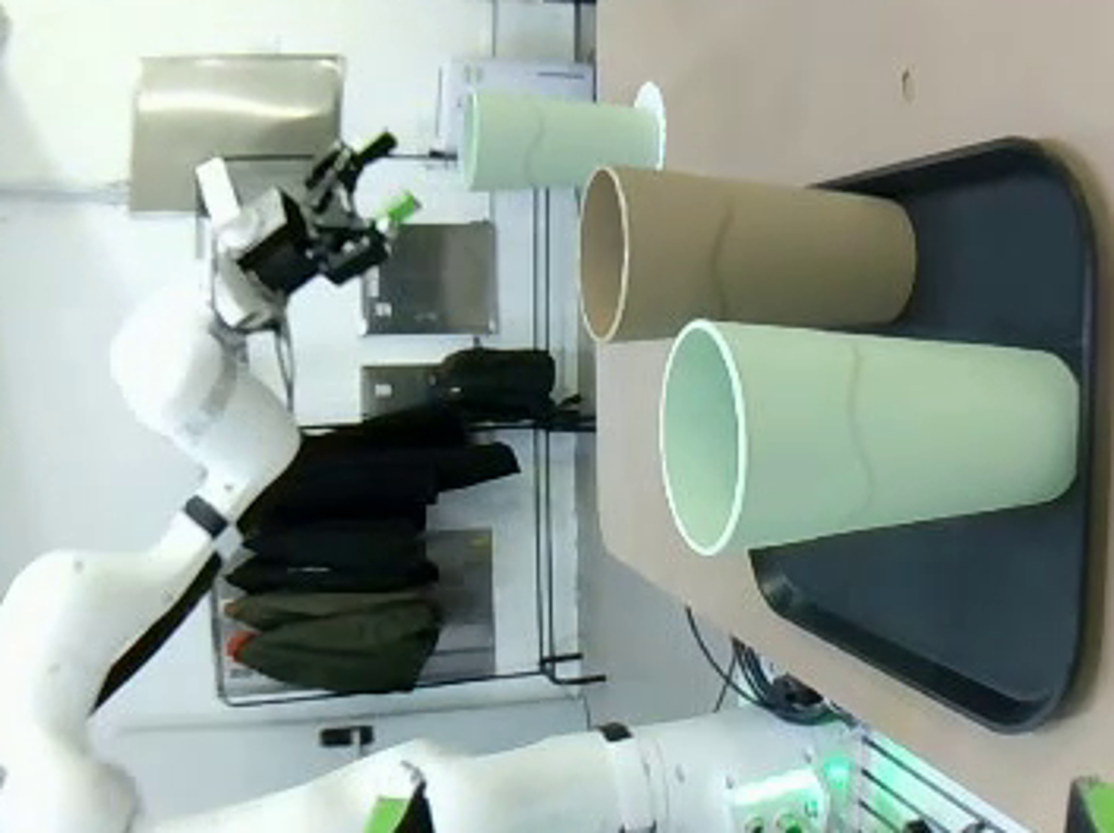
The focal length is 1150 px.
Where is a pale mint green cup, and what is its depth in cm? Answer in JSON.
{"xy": [796, 430], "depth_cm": 39.2}
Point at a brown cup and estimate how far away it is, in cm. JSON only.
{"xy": [676, 247], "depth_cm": 50.7}
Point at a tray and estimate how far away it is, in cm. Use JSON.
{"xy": [973, 610], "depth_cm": 54.1}
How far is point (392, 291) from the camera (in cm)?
412.3
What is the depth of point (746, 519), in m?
0.397
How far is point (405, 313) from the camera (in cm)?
415.5
